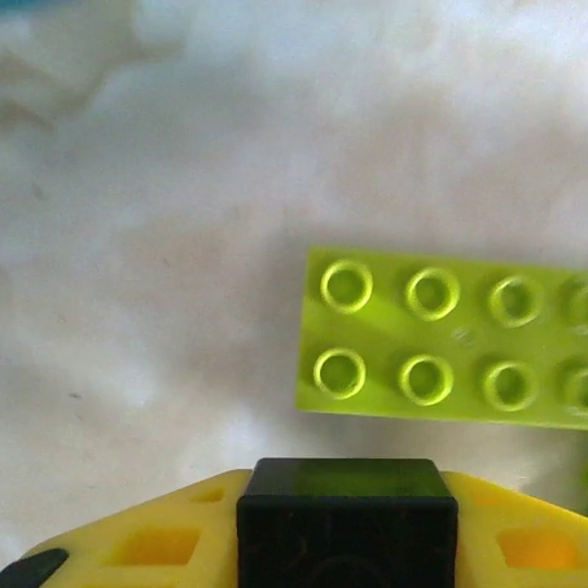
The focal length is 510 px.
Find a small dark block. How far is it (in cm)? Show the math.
Pixel: (347, 551)
Endpoints: (238, 539), (456, 539)
Span in the image = 456 - 238 = 218 px
Real span ~ 3.0 cm
Distance = focal length * real span / span in the image = 510 * 3.0 / 218 = 7.0 cm
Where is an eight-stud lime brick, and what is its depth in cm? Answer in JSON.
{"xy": [455, 338], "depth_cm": 9.7}
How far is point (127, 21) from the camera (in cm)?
11.6
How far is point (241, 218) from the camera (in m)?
0.116
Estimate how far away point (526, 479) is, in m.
0.117
